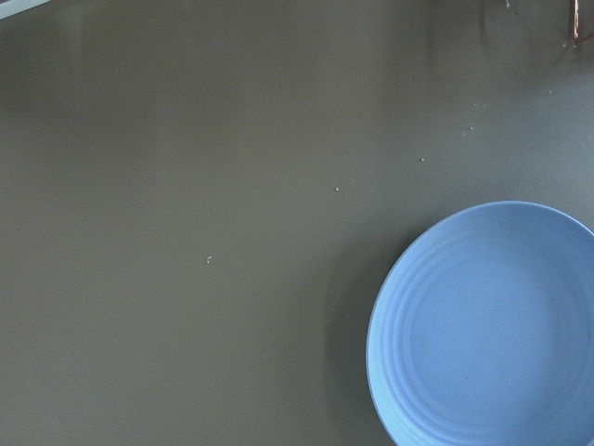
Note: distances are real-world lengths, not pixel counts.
Operator: Distance, the spot at pixel (122, 374) to the spot at pixel (204, 111)?
Robot: approx. 20 centimetres
Operator: How far is it from the spot at pixel (31, 388) over to the spot at pixel (214, 210)?
Robot: approx. 18 centimetres
Operator: The spot at pixel (246, 384) and the spot at pixel (115, 286): distance?
Robot: approx. 12 centimetres
Operator: camera to the spot at pixel (122, 374) distance pls
Robot: approx. 31 centimetres
